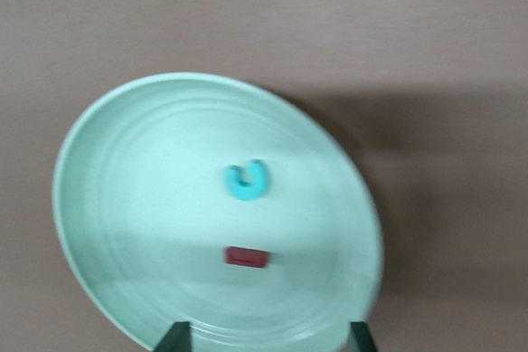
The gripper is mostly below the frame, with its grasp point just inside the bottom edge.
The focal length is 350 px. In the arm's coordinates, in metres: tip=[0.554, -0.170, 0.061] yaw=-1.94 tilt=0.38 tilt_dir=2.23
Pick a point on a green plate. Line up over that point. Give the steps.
Green plate: pixel (136, 209)
Going straight down, the gripper lands at: (294, 267)
Error right in the picture ≈ -0.102 m
Error up in the picture ≈ 0.033 m
Picture right, in the arm's axes = (cos(yaw), sin(yaw)) = (cos(-1.94), sin(-1.94)) = (-0.361, -0.933)
Picture up, in the arm's axes = (-sin(yaw), cos(yaw)) = (0.933, -0.361)
Move = error right * picture right + error up * picture up = -0.102 * (-0.361, -0.933) + 0.033 * (0.933, -0.361) = (0.068, 0.083) m
Goal = tip + move = (0.554, -0.170) + (0.068, 0.083) = (0.622, -0.087) m
Distance to move = sqrt(0.068^2 + 0.083^2) = 0.107 m
Lined up to begin with (within 0.02 m)? 0.107 >= 0.02, so no
